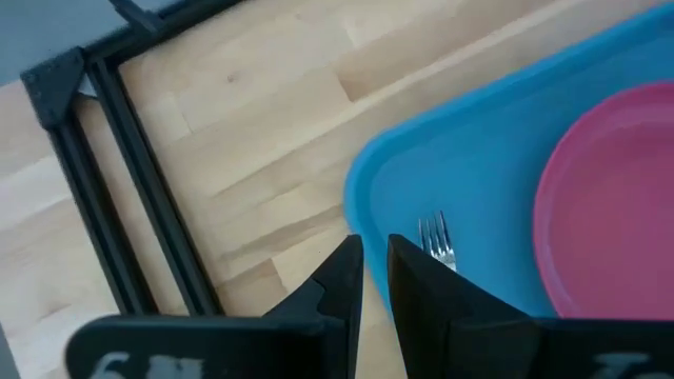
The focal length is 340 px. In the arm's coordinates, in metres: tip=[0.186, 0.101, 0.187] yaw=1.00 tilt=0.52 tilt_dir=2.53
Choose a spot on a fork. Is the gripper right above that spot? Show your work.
Fork: pixel (434, 235)
Spot straight below the gripper: (346, 254)
Error right in the picture ≈ 0.080 m
Error up in the picture ≈ 0.017 m
Picture right, in the arm's axes = (cos(yaw), sin(yaw)) = (cos(1.00), sin(1.00)) = (0.540, 0.841)
Picture up, in the arm's axes = (-sin(yaw), cos(yaw)) = (-0.841, 0.540)
Move = error right * picture right + error up * picture up = 0.080 * (0.540, 0.841) + 0.017 * (-0.841, 0.540) = (0.029, 0.076) m
Target = tip + move = (0.186, 0.101) + (0.029, 0.076) = (0.215, 0.177) m
Distance to move = sqrt(0.029^2 + 0.076^2) = 0.081 m
Lined up (within 0.02 m)? 0.081 >= 0.02, so no
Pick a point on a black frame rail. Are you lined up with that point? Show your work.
Black frame rail: pixel (53, 79)
Spot straight below the gripper: (346, 254)
Error right in the picture ≈ -0.277 m
Error up in the picture ≈ 0.162 m
Picture right, in the arm's axes = (cos(yaw), sin(yaw)) = (cos(1.00), sin(1.00)) = (0.540, 0.841)
Picture up, in the arm's axes = (-sin(yaw), cos(yaw)) = (-0.841, 0.540)
Move = error right * picture right + error up * picture up = -0.277 * (0.540, 0.841) + 0.162 * (-0.841, 0.540) = (-0.286, -0.145) m
Target = tip + move = (0.186, 0.101) + (-0.286, -0.145) = (-0.100, -0.044) m
Distance to move = sqrt((-0.286)^2 + (-0.145)^2) = 0.321 m
Lined up (within 0.02 m)? 0.321 >= 0.02, so no
